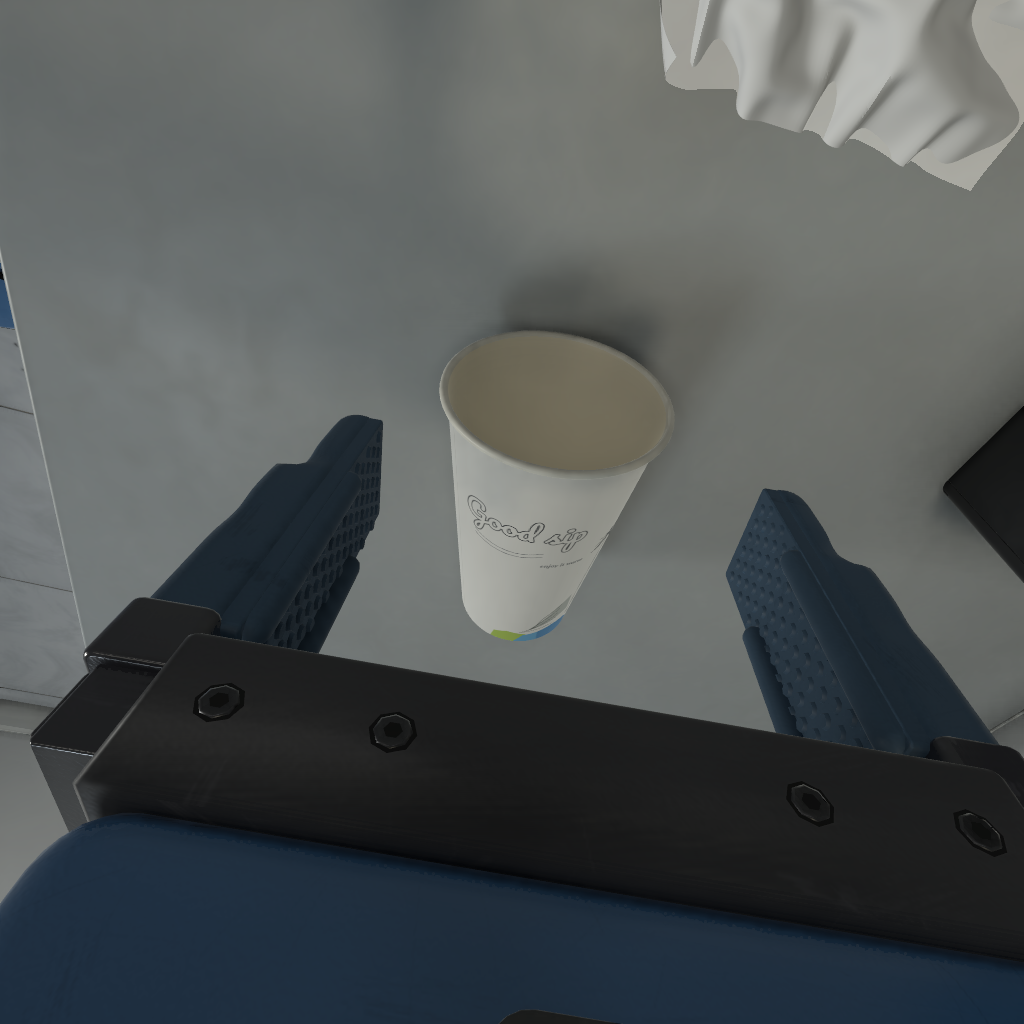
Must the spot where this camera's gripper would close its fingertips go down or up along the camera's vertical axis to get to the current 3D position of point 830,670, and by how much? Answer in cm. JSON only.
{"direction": "down", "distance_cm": 3.1}

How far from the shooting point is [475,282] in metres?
0.24

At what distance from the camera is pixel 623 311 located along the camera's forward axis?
0.25 metres

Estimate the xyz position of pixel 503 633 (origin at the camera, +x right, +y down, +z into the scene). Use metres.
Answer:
(-0.004, 0.061, 0.296)

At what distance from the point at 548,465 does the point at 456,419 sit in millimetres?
100

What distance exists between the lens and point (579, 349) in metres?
0.26

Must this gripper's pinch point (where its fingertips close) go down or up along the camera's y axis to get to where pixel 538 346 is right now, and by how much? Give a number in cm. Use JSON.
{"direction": "up", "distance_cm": 6.9}

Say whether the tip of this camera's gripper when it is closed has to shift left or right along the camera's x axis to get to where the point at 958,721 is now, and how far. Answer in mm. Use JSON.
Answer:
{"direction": "right", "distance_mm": 53}

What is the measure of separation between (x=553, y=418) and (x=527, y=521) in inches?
3.04

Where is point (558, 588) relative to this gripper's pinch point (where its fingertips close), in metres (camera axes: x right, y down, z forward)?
(0.008, 0.037, 0.110)

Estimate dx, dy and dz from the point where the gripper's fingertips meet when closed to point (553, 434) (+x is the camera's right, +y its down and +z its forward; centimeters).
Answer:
(0.7, -3.5, 13.2)

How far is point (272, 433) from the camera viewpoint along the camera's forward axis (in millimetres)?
290

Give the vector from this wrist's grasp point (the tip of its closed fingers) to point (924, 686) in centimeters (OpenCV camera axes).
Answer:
(5.1, 3.0, -6.1)

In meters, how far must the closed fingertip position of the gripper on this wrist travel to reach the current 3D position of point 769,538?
0.05

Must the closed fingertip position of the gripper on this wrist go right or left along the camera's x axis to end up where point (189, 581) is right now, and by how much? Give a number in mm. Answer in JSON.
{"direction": "left", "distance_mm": 61}

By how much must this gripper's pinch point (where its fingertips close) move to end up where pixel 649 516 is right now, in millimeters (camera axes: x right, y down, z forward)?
(62, 5, 168)

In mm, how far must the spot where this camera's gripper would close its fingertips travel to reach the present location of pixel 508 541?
83

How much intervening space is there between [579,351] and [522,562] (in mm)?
95

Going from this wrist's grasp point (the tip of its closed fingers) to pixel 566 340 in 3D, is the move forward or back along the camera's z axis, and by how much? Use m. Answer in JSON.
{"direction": "forward", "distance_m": 0.100}

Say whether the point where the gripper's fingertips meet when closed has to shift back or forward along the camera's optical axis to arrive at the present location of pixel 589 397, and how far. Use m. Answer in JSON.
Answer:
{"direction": "forward", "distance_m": 0.113}
